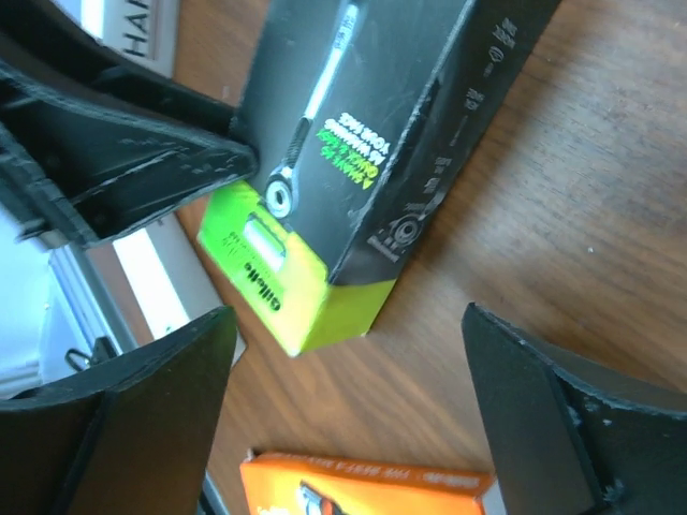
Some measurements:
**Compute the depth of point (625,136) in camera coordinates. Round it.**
0.15 metres.

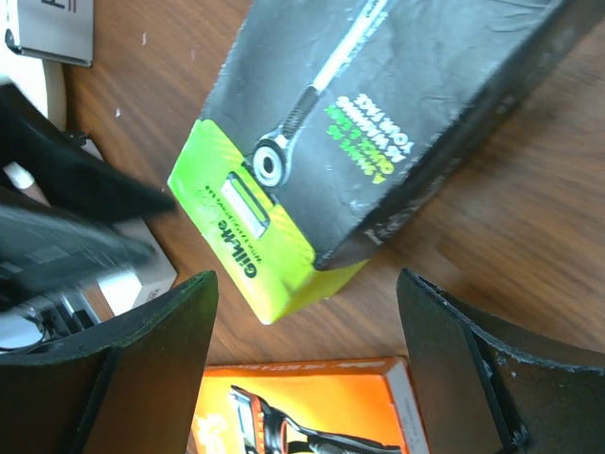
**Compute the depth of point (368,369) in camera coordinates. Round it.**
0.18 metres.

